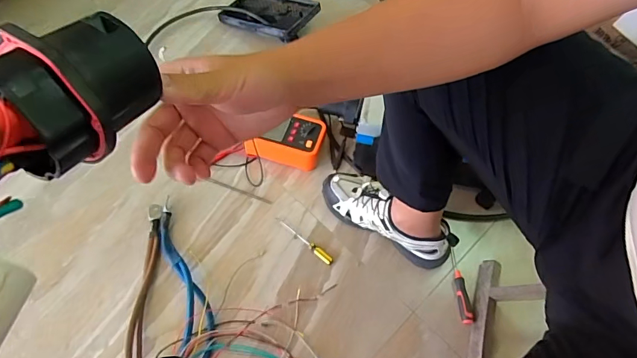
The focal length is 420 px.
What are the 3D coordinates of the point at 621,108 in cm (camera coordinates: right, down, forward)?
(29.7, -6.9, 39.8)

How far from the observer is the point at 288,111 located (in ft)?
1.163

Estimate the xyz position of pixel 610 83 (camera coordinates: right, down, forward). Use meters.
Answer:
(0.292, -0.095, 0.405)

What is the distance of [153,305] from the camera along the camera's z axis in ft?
2.513

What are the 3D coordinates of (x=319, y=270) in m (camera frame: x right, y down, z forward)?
(0.004, 0.176, 0.819)

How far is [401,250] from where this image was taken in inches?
32.38

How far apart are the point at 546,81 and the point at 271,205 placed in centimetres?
59.6

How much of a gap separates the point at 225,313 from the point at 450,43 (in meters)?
0.607

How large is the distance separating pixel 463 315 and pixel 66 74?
2.426 feet

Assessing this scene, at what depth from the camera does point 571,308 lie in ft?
1.306

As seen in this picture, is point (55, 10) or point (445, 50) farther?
point (55, 10)

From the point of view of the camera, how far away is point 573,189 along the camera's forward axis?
0.414 metres

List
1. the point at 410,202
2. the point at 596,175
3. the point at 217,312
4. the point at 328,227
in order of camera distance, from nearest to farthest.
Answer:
1. the point at 596,175
2. the point at 410,202
3. the point at 217,312
4. the point at 328,227

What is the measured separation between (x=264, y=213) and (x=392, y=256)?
0.277m

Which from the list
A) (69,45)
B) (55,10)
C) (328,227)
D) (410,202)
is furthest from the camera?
(55,10)

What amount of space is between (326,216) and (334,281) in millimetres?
140

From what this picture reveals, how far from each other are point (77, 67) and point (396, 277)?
2.311 feet

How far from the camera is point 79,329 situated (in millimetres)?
739

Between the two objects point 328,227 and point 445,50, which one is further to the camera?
point 328,227

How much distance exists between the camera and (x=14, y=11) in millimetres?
1246

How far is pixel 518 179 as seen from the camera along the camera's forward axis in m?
0.460

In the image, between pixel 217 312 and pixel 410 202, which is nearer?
pixel 410 202

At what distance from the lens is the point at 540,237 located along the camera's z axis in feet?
1.497
